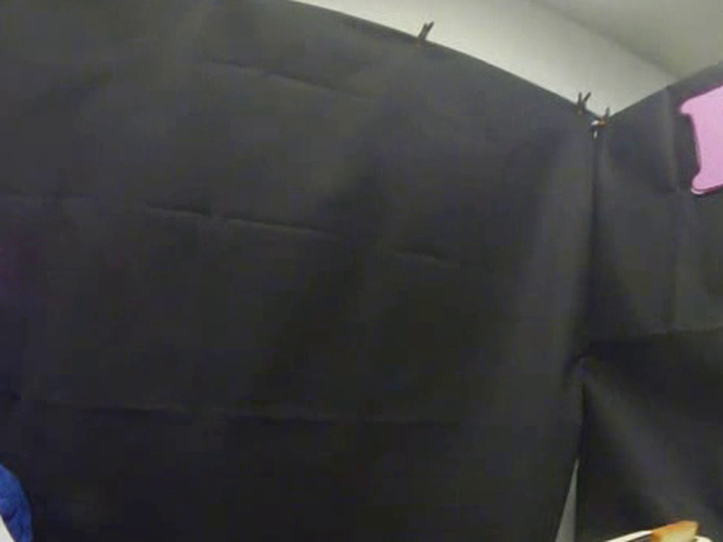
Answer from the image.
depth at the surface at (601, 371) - 101.8 cm
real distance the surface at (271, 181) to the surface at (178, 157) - 19.6 cm
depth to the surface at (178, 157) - 94.9 cm
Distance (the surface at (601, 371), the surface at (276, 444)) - 68.8 cm
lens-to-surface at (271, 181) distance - 98.6 cm
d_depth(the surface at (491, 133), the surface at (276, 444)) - 34.3 cm
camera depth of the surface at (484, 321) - 101.9 cm
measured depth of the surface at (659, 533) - 46.7 cm
